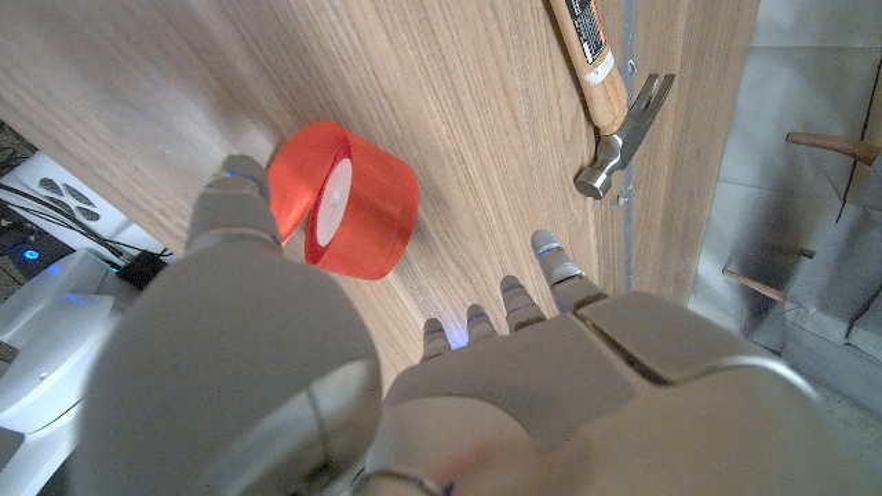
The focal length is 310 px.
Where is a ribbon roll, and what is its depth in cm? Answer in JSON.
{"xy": [338, 178], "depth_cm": 20.6}
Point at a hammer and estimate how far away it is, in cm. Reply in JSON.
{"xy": [623, 123], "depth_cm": 34.4}
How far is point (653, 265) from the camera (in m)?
0.62
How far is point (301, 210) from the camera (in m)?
0.22
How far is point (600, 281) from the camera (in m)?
0.53
